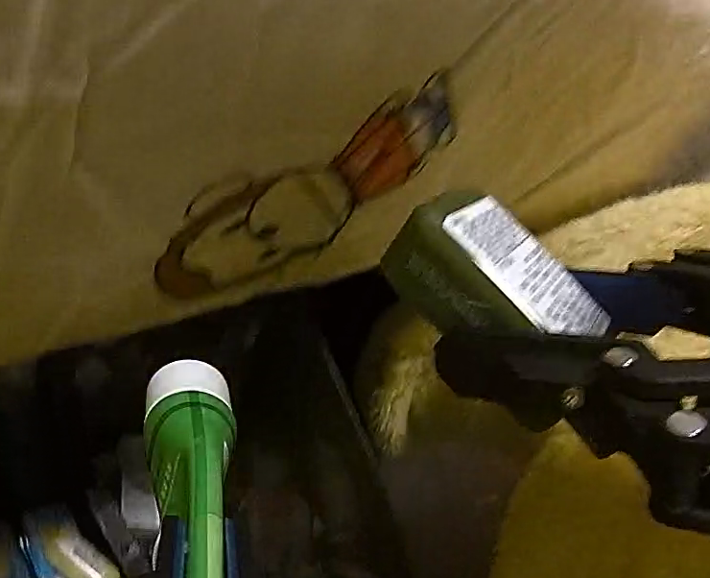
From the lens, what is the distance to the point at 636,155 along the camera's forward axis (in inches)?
13.61

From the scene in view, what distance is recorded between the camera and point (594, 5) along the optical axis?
0.19 metres

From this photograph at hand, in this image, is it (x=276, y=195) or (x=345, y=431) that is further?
(x=345, y=431)

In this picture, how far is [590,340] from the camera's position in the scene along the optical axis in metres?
0.12

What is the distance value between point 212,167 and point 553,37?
134 millimetres

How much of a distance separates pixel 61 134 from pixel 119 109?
1.4 cm

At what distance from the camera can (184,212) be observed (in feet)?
0.56

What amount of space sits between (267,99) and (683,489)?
12.9 centimetres

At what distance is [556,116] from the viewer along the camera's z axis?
25.1 centimetres

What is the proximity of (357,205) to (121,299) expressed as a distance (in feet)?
0.31

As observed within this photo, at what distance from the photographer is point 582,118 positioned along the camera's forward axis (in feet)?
0.87

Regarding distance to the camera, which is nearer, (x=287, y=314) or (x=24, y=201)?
(x=24, y=201)

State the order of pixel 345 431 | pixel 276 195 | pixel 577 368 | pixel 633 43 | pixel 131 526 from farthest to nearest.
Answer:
pixel 131 526, pixel 345 431, pixel 633 43, pixel 276 195, pixel 577 368

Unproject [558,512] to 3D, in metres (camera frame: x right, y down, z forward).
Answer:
(0.103, 0.100, 0.259)

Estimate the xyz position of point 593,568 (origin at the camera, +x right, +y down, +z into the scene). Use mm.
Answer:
(112, 114, 226)

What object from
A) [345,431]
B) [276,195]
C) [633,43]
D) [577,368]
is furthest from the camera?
[345,431]

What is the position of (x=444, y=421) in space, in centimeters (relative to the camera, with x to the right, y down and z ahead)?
(6.1, 8.5, 38.5)

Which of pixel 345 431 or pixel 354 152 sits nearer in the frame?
pixel 354 152

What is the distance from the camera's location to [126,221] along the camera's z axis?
0.16m

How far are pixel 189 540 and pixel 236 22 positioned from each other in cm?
11.0

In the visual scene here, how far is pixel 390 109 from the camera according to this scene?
0.18m

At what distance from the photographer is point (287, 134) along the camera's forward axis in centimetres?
16.6

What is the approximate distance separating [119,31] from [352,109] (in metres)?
0.08
